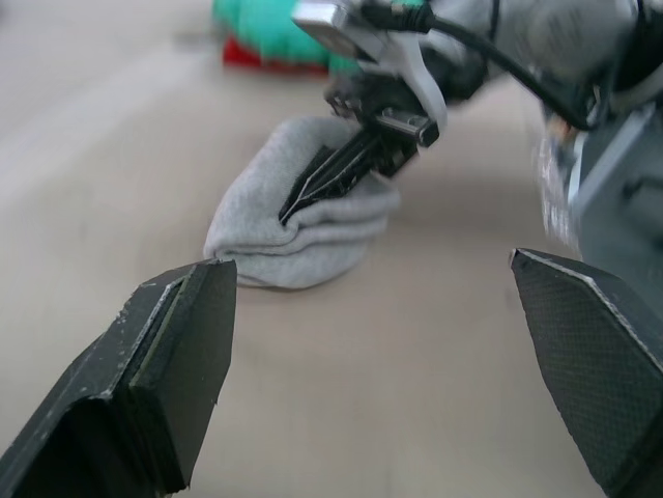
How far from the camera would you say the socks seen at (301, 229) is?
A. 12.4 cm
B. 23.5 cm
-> B
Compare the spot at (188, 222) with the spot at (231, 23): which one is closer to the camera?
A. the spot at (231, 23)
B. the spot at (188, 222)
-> B
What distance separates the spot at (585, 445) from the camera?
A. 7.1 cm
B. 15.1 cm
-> A
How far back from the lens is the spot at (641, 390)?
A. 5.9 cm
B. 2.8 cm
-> A
